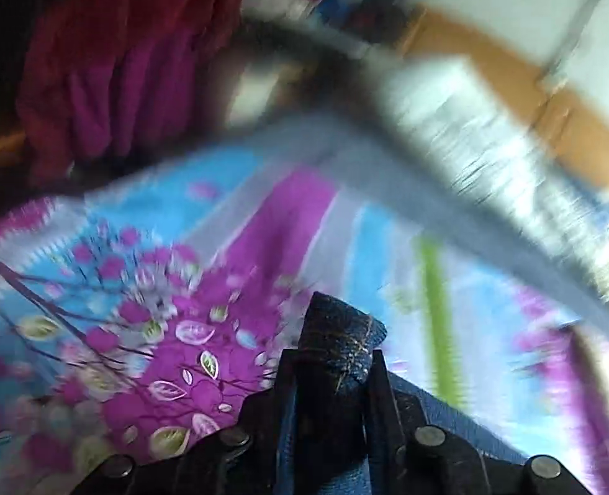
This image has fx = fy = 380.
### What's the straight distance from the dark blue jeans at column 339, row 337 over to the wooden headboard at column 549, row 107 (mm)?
About 1617 millimeters

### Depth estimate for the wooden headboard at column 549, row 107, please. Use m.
About 1.251 meters

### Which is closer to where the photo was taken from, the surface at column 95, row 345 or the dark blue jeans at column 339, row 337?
The dark blue jeans at column 339, row 337

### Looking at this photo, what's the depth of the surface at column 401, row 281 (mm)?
About 392 millimeters

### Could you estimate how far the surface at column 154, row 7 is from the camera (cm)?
About 52.6 centimeters

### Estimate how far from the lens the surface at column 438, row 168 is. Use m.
About 0.908 meters

